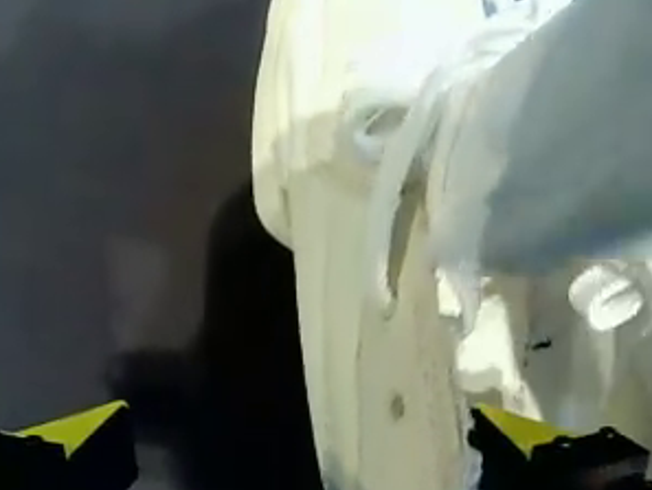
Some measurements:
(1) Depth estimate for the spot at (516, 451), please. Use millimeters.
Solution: around 77 millimeters
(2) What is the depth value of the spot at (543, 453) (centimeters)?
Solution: around 7.1 centimeters
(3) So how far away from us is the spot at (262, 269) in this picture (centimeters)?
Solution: around 16.3 centimeters
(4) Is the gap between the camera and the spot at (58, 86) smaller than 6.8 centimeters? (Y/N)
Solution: N
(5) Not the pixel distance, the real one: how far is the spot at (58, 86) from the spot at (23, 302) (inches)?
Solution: around 3.7 inches
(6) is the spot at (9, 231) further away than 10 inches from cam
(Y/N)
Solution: N
